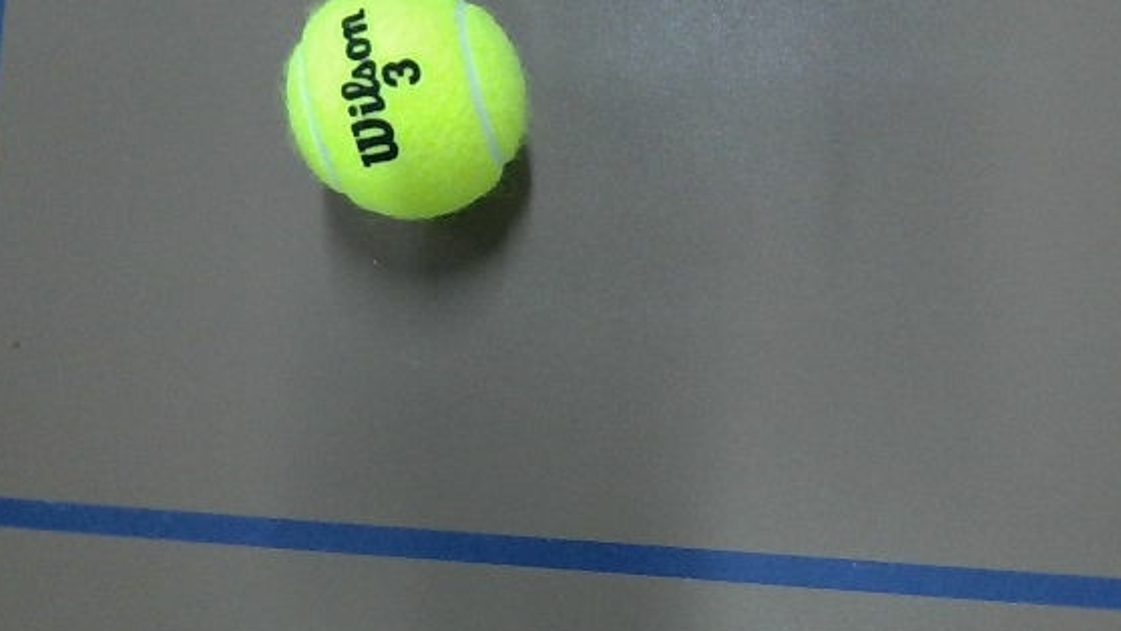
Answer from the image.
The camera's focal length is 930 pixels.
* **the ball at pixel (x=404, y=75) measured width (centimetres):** 6.5
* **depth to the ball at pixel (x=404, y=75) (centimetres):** 24.5
